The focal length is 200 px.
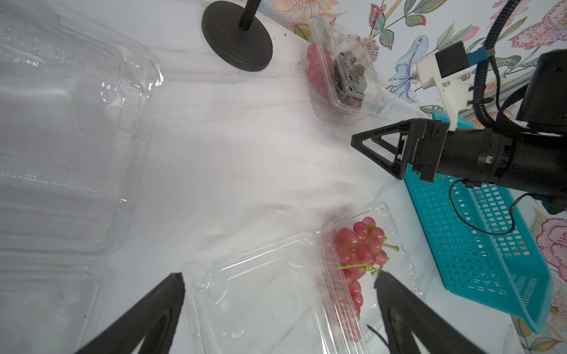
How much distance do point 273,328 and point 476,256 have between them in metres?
0.35

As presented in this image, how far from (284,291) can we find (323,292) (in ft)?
0.19

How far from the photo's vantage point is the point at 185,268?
7.07 inches

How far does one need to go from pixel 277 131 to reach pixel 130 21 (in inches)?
8.31

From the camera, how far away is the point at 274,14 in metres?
0.38

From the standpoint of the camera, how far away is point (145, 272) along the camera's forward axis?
0.540 feet

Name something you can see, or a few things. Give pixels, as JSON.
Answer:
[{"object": "empty clear container", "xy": [61, 123]}]

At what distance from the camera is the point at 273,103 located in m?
0.31

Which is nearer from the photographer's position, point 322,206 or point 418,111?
point 322,206

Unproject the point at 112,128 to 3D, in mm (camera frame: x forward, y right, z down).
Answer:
(186, -159, -39)

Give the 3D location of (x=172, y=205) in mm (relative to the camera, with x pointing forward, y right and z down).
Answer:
(191, -104, 30)

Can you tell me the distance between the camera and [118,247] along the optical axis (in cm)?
16.1

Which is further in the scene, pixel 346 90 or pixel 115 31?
pixel 346 90

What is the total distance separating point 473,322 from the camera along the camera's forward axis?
0.39 metres

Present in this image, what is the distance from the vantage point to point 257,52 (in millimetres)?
302

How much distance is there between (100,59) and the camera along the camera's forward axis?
20.1cm

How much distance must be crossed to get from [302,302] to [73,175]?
245 millimetres

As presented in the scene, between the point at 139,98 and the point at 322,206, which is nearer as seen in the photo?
the point at 139,98
